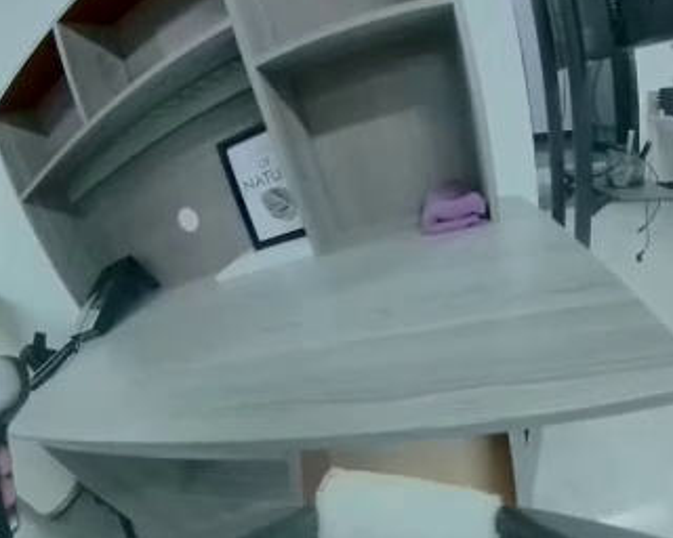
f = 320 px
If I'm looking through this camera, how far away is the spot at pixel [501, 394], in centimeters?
The distance from the camera to the spot at pixel [501, 394] is 13.8 centimetres.

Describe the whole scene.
A light grey wood-grain desk with shelving above it fills most of the view, seen at a tilt. A black-framed print leans at the back, a folded pink-purple cloth sits to its right, and a black object stands on the left. Dark upright posts and some clutter with cables are visible in the background on the right.

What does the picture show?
A tilted, wide-angle view of a pale wood-grain desk with built-in shelves, a framed print and a folded pink-purple cloth.

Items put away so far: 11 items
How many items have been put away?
11 items

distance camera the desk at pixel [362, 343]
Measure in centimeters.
The distance between the lens and the desk at pixel [362, 343] is 23.0 centimetres.

